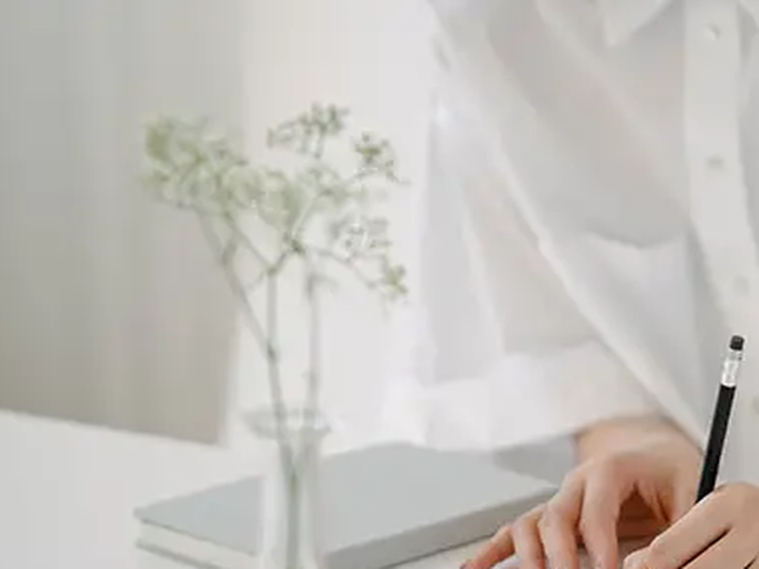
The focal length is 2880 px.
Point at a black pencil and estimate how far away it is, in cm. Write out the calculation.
Pixel: (720, 418)
Edge pixels: (702, 500), (738, 334)
Apparent size = √((738 − 702)² + (500 − 334)²) = 170 px
Physical size ≈ 8.9 cm
Distance from the camera = focal length × physical size / apparent size = 2880 × 8.9 / 170 = 150.8 cm
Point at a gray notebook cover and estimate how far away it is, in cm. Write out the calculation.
Pixel: (352, 512)
Edge pixels: (140, 536), (552, 488)
Apparent size = √((552 − 140)² + (536 − 488)²) = 415 px
Physical size ≈ 22.3 cm
Distance from the camera = focal length × physical size / apparent size = 2880 × 22.3 / 415 = 154.8 cm
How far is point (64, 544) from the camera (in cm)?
153.5
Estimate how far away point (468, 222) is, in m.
1.85
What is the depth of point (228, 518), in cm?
153.0
